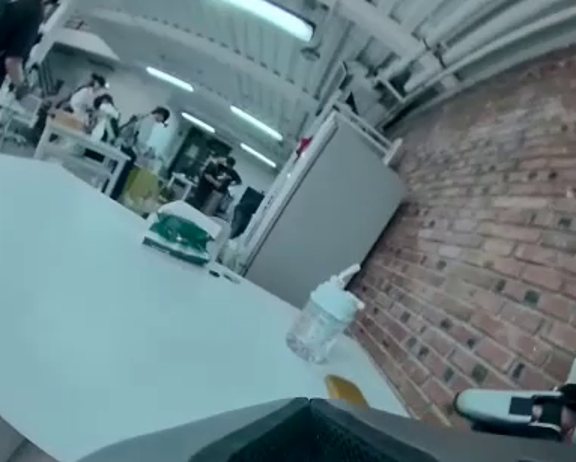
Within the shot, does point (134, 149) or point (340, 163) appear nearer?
point (340, 163)

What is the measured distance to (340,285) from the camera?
40.9 centimetres

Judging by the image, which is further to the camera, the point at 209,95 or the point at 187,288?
the point at 209,95

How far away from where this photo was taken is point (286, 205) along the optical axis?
1.082 meters

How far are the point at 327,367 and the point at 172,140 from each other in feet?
17.621

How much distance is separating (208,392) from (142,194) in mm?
3612

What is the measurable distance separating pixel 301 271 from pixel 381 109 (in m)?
2.116

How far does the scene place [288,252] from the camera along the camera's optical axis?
1.098m

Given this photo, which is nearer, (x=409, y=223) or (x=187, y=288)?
(x=187, y=288)

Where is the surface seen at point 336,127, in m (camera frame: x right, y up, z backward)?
(0.223, 0.508, -1.087)

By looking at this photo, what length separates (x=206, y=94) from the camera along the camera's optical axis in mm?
4569

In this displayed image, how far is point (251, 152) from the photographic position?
4.661m

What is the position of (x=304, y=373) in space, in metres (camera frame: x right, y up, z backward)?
(0.026, -0.237, -0.329)

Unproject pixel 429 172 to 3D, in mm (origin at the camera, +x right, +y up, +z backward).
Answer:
(793, 369, -1193)

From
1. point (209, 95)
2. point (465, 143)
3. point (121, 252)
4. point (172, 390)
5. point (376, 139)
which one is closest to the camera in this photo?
point (172, 390)

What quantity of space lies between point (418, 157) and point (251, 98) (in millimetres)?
3919

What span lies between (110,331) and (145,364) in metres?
0.055

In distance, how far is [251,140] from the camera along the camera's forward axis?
4.636 meters

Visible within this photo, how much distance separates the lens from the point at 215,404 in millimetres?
181

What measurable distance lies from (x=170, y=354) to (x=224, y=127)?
504.1cm

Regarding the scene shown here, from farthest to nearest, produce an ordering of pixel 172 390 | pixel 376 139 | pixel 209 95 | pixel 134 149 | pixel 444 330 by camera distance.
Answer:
pixel 209 95 → pixel 134 149 → pixel 376 139 → pixel 444 330 → pixel 172 390

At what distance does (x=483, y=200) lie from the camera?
0.716m

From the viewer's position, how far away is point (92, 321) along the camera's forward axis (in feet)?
0.625
